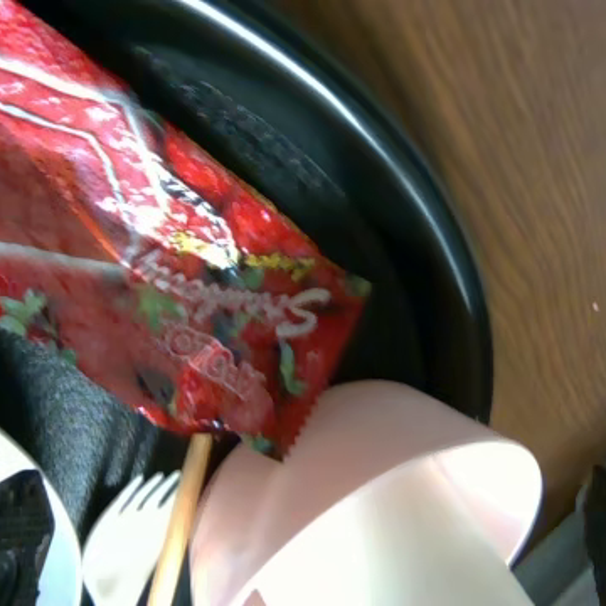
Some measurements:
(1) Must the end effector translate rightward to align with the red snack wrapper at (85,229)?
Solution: no
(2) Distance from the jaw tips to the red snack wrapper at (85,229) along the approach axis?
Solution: 0.028 metres forward.
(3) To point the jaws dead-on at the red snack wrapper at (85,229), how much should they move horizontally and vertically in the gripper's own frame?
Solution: 0.043 metres left, 0.039 metres up.
